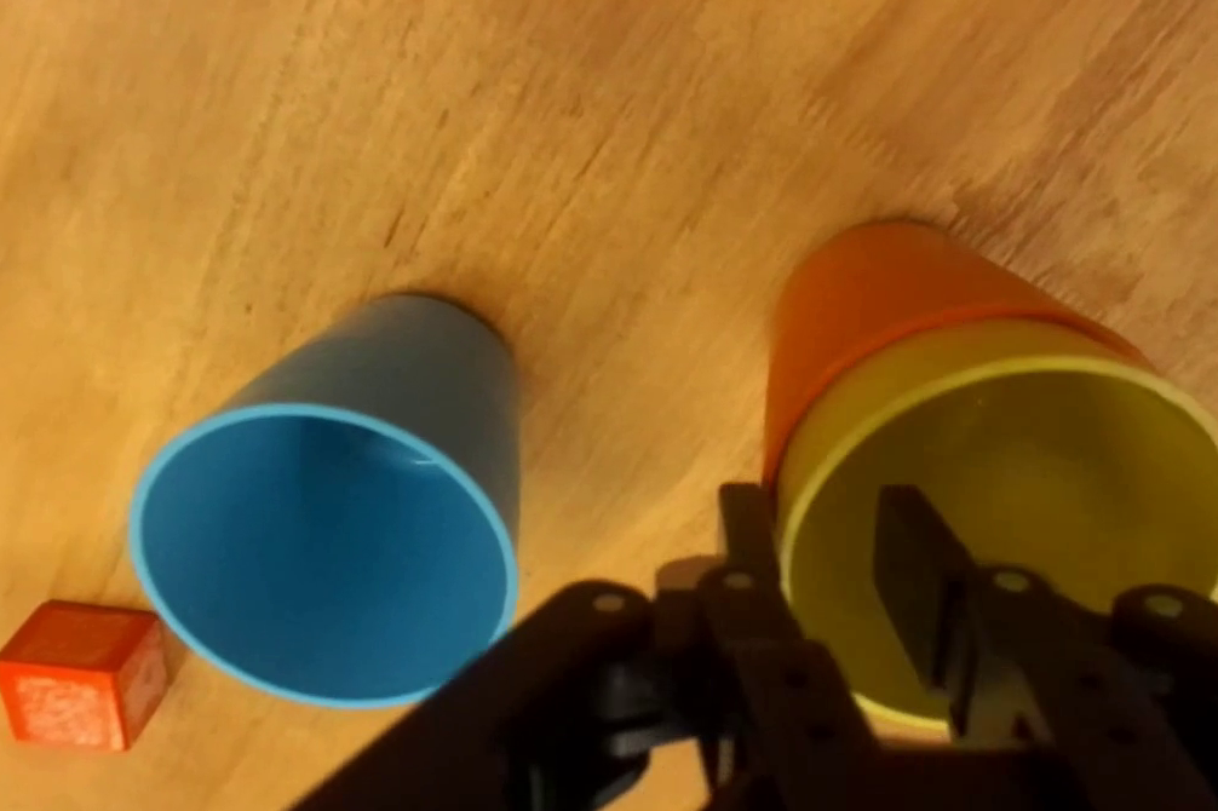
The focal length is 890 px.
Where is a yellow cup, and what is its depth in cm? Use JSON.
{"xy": [1064, 455], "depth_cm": 19.1}
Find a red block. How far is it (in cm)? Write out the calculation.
Pixel: (79, 663)
Endpoints: (72, 745), (88, 605)
Size in pixels = √((88 - 72)² + (745 - 605)²) = 141 px
Actual size ≈ 4.5 cm
Depth = focal length · actual size / size in pixels = 890 · 4.5 / 141 = 28.4 cm
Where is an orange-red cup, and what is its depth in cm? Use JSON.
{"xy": [891, 282], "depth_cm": 17.4}
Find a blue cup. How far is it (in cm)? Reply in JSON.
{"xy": [327, 506], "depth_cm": 23.7}
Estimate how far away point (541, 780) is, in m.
0.10
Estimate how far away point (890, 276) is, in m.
0.18
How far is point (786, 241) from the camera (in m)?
0.23
